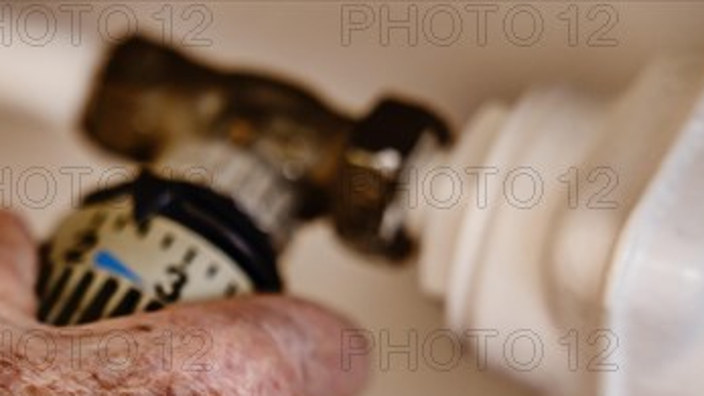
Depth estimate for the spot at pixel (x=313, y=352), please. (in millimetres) 462 millimetres
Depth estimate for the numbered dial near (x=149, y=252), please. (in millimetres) 452 millimetres
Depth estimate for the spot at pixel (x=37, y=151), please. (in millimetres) 590 millimetres
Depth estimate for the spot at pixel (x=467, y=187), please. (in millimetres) 465 millimetres
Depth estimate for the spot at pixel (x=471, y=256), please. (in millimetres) 462 millimetres
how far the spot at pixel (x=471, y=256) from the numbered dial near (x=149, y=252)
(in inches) 2.7 inches
